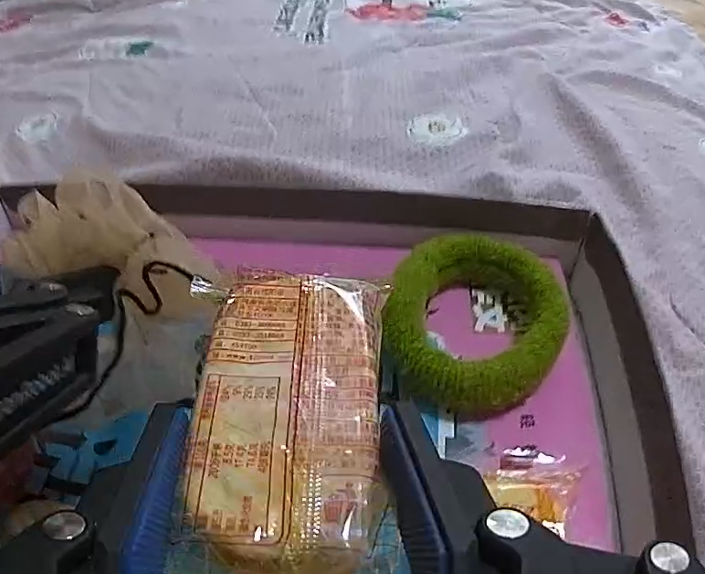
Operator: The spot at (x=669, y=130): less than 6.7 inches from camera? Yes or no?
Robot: No.
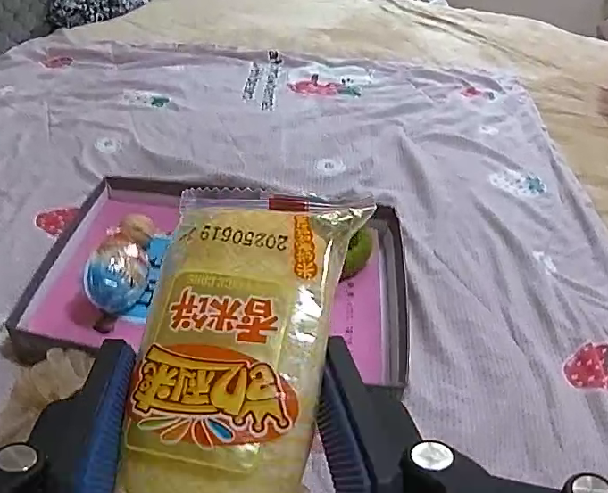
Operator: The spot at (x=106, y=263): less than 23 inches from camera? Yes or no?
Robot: Yes.
